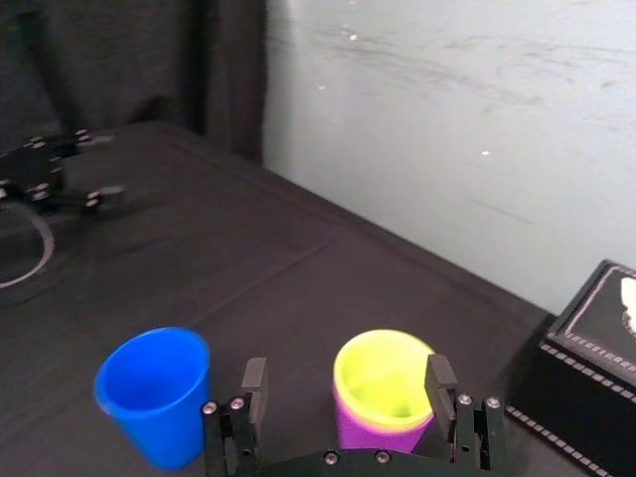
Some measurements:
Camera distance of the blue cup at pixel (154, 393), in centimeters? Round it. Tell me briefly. That's 28 centimeters.
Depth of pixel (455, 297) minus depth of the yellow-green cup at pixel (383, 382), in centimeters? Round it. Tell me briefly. Estimated 14 centimeters.
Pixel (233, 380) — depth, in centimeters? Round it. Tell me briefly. 33 centimeters.
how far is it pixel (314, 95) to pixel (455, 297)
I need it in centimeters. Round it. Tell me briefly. That's roughly 63 centimeters.
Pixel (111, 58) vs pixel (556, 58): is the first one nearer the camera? No
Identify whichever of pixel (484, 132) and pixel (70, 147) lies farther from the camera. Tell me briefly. Pixel (484, 132) is further away.
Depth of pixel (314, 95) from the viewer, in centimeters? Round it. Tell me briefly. Roughly 89 centimeters from the viewpoint.
